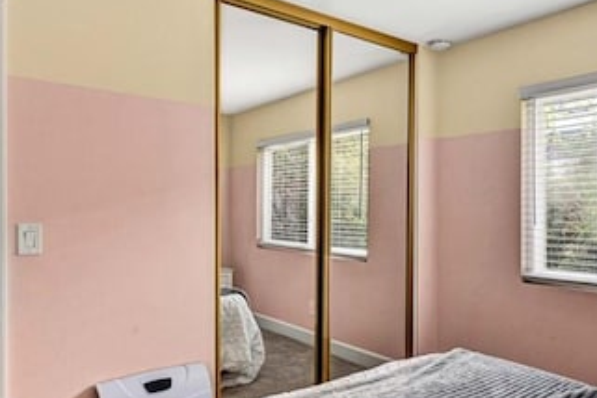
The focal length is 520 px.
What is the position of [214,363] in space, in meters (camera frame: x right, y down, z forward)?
(-0.41, 0.83, 2.70)

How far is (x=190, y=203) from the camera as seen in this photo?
261 centimetres

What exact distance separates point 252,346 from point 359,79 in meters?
1.81

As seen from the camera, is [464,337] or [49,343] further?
[464,337]

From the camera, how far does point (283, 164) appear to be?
10.3ft

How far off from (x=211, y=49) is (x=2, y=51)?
35.3 inches

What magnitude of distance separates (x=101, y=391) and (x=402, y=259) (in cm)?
205

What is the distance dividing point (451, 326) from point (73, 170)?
259 cm

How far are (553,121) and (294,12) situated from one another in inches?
64.7

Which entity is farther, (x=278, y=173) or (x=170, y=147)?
(x=278, y=173)

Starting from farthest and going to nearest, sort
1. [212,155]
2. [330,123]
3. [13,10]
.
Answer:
[330,123] > [212,155] > [13,10]

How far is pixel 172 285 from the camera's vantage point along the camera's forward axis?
2.56 m

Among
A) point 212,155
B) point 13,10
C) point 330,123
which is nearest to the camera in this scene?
point 13,10

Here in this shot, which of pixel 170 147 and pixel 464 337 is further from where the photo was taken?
pixel 464 337

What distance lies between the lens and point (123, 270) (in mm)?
2428

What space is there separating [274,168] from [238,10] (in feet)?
2.92

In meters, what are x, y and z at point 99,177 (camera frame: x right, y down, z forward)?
(-0.85, -0.09, 2.38)

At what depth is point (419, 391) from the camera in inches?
72.4

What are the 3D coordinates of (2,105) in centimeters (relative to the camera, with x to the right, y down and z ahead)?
(-113, -37, 216)

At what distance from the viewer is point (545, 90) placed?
2.93 m

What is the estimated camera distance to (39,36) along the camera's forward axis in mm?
2243

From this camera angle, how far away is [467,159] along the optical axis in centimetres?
346

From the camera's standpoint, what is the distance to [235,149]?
2907 millimetres
